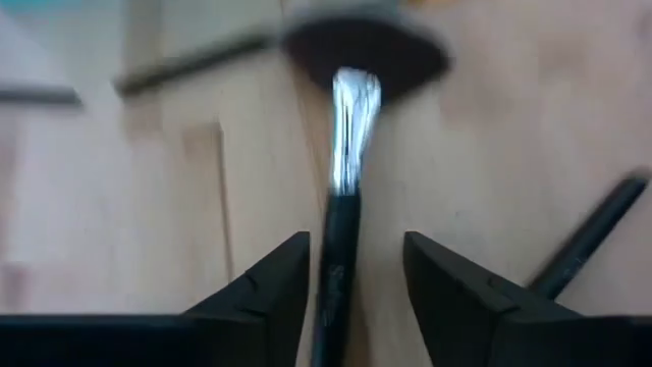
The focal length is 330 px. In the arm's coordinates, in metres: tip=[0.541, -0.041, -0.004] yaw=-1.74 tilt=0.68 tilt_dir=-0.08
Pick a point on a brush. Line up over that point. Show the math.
Brush: pixel (342, 204)
Spot straight below the gripper: (359, 246)
Error right in the picture ≈ -0.005 m
Error up in the picture ≈ 0.014 m
Picture right, in the arm's axes = (cos(yaw), sin(yaw)) = (cos(-1.74), sin(-1.74)) = (-0.168, -0.986)
Picture up, in the arm's axes = (-sin(yaw), cos(yaw)) = (0.986, -0.168)
Move = error right · picture right + error up · picture up = -0.005 · (-0.168, -0.986) + 0.014 · (0.986, -0.168) = (0.015, 0.003) m
Target = tip + move = (0.541, -0.041) + (0.015, 0.003) = (0.556, -0.038) m
Length of the move = √(0.015² + 0.003²) = 0.015 m
Lined up already (within 0.02 m)? 0.015 < 0.02, so yes
